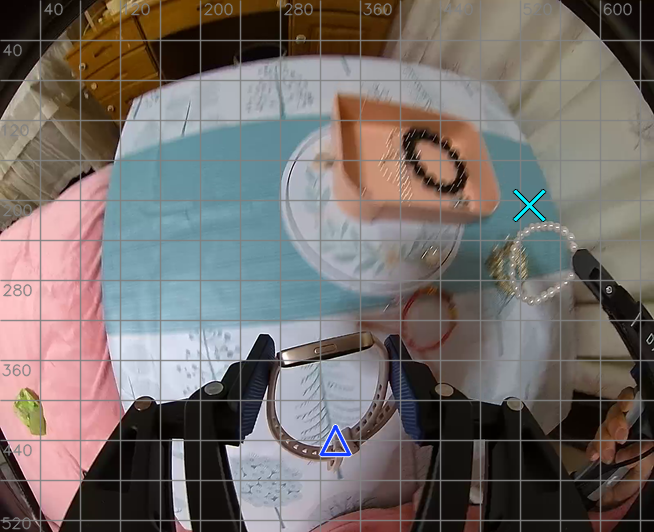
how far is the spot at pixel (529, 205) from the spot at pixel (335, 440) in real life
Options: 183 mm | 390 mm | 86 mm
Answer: 390 mm
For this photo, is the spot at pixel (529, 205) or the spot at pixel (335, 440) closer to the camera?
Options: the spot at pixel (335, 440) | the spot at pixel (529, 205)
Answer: the spot at pixel (335, 440)
